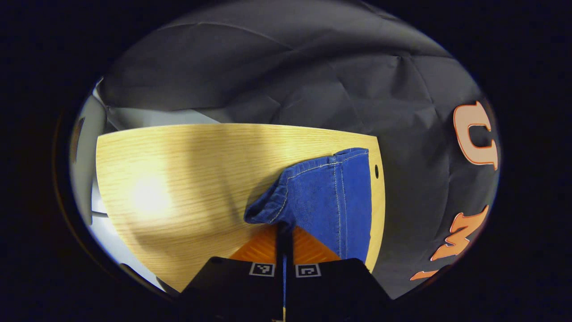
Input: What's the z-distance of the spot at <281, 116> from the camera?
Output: About 719 millimetres.
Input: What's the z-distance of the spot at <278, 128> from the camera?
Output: About 174 millimetres.
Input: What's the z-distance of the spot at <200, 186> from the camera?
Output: About 106 millimetres.
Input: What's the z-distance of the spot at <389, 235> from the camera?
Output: About 518 millimetres.
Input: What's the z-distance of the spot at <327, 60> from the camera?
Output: About 380 millimetres.
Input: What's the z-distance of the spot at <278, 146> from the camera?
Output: About 170 millimetres.
